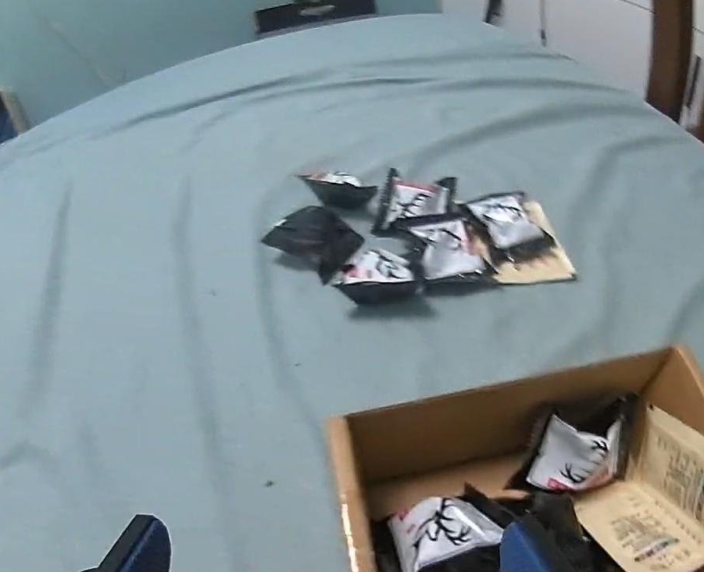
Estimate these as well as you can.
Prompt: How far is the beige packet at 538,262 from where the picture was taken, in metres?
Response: 0.338 m.

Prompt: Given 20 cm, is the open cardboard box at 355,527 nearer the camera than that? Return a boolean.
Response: True

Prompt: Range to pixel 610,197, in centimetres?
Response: 39.7 cm.

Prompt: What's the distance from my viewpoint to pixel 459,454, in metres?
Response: 0.226 m.

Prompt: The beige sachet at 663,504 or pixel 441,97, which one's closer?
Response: The beige sachet at 663,504.

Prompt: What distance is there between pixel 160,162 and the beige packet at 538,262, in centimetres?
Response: 41.8 cm.

